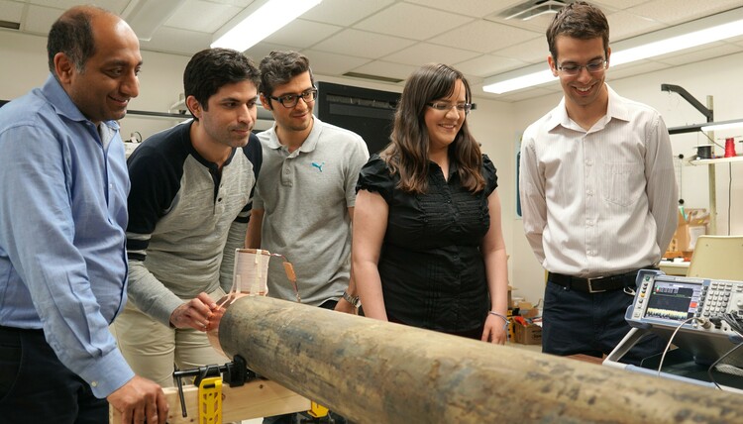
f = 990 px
Estimate the real-world distance between the woman in black blouse at (431, 217) and the eyeglasses at (587, 66). [cm] About 61 centimeters.
Estimate the real-world distance between the surface at (94, 102) and the surface at (135, 206). [cm] About 39 centimeters.
Estimate the real-world distance between the surface at (586, 314) and the surface at (436, 255). [cm] About 46 centimeters.
Depth estimate for the woman in black blouse, please. [cm] Somewhere near 279 centimeters.
Which is the far one, the surface at (586, 314) or the surface at (94, 102)? The surface at (586, 314), by depth.
What's the range from the camera to the eyeglasses at (587, 66), in cm? Roughly 276 centimeters from the viewpoint.
What is the distance between the camera and the surface at (135, 206), in cm? Looks like 265 centimeters.
